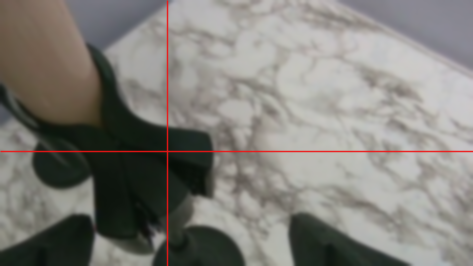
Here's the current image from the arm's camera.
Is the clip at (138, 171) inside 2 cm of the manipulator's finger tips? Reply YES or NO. NO.
